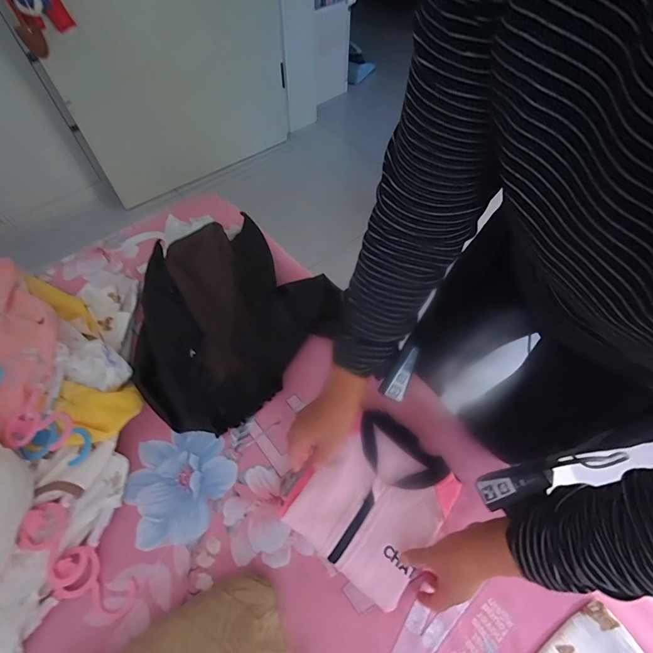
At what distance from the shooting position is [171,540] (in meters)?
0.492

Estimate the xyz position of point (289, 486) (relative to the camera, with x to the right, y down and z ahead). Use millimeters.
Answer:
(-53, 229, 524)

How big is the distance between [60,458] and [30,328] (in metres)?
0.222

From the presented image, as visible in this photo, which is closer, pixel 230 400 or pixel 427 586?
pixel 427 586

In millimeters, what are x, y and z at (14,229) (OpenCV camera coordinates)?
(-1194, -371, 1403)

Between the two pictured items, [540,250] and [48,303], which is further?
[48,303]

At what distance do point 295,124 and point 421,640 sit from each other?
1.888 m

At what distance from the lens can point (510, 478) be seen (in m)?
0.362

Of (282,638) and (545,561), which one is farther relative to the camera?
(282,638)

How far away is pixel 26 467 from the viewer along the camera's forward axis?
0.477m

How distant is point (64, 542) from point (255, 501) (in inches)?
9.63

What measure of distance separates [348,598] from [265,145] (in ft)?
5.696

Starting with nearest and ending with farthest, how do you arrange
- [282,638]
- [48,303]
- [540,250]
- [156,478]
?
[540,250] → [282,638] → [156,478] → [48,303]

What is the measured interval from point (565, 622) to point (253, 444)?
0.453 m

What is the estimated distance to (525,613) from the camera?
0.454 metres

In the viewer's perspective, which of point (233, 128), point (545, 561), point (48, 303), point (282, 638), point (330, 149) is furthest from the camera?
point (330, 149)

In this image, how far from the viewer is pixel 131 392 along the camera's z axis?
1.822 ft

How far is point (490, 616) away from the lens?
1.489 ft

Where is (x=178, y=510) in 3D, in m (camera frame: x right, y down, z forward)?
(-0.206, 0.257, 0.512)

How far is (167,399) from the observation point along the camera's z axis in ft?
1.788

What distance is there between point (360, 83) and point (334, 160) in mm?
415

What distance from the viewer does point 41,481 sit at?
49.1 centimetres

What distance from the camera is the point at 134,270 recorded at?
719mm
